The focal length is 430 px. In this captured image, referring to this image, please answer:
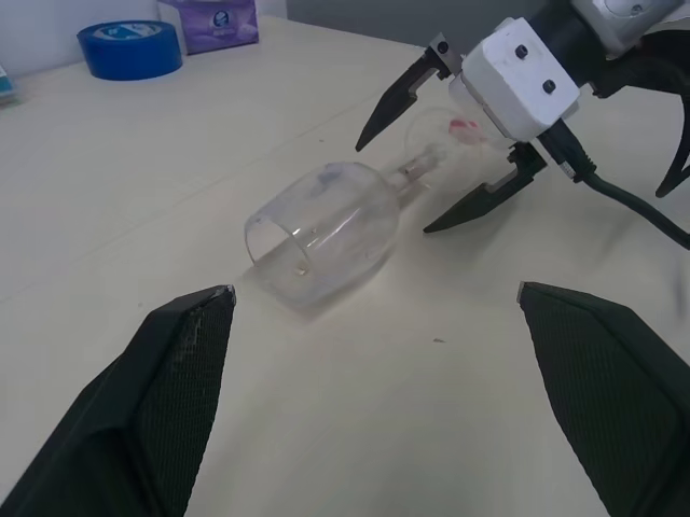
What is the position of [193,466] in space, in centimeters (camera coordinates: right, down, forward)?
(-2.7, 3.6, 7.4)

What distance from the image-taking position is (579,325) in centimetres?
7.9

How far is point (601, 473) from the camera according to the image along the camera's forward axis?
0.239 feet

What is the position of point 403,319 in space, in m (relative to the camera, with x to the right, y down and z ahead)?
(0.032, 0.034, 0.241)

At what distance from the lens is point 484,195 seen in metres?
0.259

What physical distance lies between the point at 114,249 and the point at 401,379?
0.679 ft

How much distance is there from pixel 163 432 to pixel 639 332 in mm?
78

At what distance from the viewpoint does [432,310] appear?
24.5 cm

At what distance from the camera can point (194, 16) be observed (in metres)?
0.575

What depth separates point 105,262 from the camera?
0.274 m

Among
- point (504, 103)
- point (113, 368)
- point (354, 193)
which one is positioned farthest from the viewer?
point (354, 193)

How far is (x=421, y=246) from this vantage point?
0.286 meters

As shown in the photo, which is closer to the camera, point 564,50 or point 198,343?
point 198,343

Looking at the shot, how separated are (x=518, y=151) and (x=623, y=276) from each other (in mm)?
106

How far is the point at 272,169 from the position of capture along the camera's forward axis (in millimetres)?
360

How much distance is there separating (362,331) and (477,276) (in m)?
0.083

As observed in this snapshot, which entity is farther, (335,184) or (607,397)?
(335,184)

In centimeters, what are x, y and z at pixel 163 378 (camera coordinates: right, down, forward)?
(-2.8, 1.8, 6.4)

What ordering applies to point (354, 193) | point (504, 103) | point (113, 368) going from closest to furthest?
point (113, 368)
point (504, 103)
point (354, 193)

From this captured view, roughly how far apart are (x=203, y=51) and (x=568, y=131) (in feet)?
1.853

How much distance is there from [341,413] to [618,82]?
221 millimetres

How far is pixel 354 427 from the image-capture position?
0.625 ft

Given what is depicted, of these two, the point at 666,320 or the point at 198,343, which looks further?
the point at 666,320
